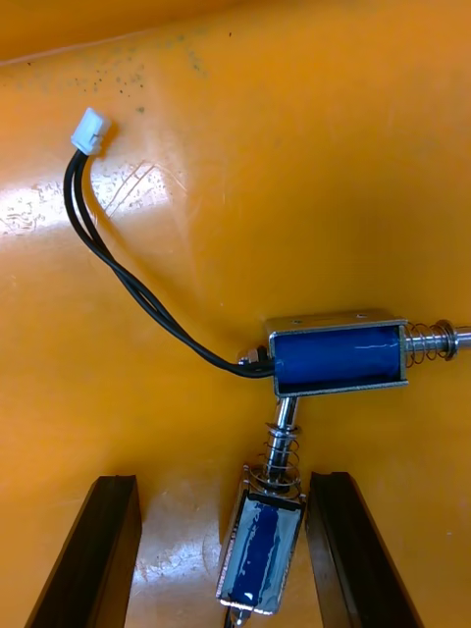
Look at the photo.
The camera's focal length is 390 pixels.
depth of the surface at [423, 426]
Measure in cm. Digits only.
9.9
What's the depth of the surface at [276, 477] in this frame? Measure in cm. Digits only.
9.6
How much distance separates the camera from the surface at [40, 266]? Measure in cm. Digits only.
9.2
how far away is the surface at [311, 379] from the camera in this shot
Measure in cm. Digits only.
8.5
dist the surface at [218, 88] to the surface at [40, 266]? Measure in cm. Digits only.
5.8
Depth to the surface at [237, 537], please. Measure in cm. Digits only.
9.1
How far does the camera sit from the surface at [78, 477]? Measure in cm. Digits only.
10.3
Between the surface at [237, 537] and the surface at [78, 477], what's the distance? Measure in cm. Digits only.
4.5
